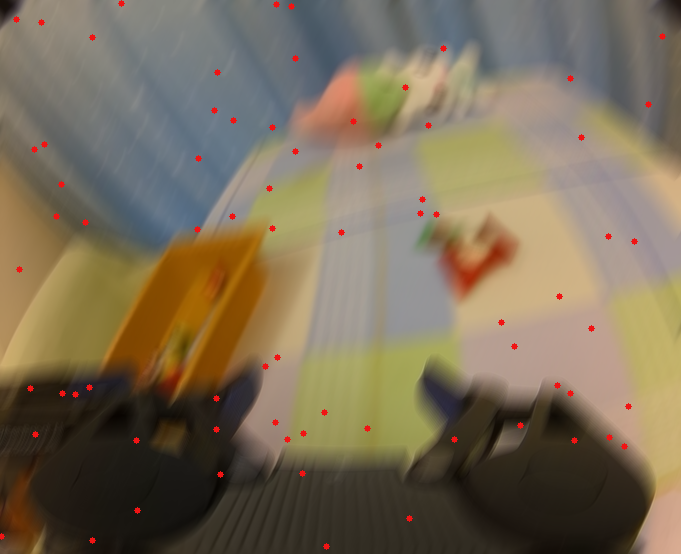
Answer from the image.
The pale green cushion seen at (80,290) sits 915 millimeters from the camera.
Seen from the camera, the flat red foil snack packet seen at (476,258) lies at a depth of 264 millimeters.
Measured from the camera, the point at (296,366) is 308 millimeters away.
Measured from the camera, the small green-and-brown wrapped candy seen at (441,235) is 312 millimeters away.
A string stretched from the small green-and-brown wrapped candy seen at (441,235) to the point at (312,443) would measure 234 millimeters.
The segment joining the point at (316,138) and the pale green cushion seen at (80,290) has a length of 1026 millimeters.
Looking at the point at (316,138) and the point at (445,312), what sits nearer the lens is the point at (445,312).
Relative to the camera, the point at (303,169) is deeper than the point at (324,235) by 142 millimeters.
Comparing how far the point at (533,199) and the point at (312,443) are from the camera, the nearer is the point at (312,443).
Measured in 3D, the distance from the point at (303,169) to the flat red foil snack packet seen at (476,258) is 399 millimeters.
